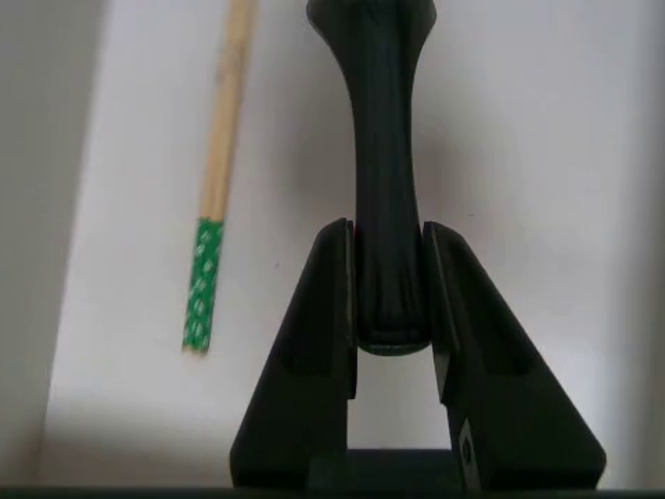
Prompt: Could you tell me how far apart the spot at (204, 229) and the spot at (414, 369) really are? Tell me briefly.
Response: Somewhere around 134 mm.

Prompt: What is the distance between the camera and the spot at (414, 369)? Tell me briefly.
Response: Close to 230 mm.

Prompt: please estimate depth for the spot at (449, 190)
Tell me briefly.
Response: It's roughly 230 mm from the lens.

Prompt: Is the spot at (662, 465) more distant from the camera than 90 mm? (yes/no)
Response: yes

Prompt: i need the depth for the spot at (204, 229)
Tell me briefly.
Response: That's 247 mm.

